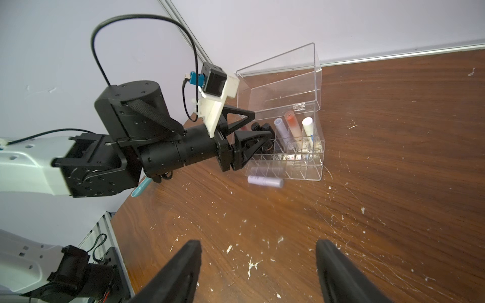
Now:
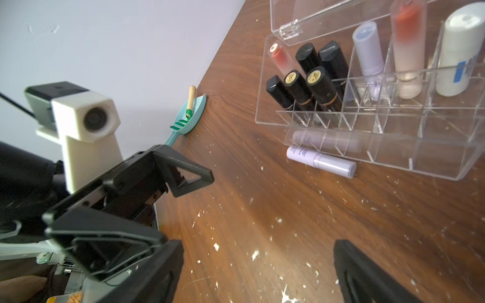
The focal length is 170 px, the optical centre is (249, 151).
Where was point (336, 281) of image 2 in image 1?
[278, 241]
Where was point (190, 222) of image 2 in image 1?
[166, 248]
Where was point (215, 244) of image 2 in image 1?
hidden
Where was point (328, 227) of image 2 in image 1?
[272, 216]
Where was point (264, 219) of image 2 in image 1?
[234, 223]
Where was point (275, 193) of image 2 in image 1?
[241, 206]
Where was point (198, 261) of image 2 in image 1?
hidden
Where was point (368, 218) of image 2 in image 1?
[290, 205]
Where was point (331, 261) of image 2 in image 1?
[274, 233]
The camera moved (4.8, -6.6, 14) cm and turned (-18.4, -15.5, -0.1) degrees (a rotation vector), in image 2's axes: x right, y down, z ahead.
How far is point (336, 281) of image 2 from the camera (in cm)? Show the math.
In image 1: (278, 241)
Lens distortion: small, but non-square pixels can throw off triangulation
Depth by eye ≈ 16.2 cm
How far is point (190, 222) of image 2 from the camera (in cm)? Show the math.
In image 1: (166, 248)
Lens distortion: small, but non-square pixels can throw off triangulation
Depth by eye ≈ 35.0 cm
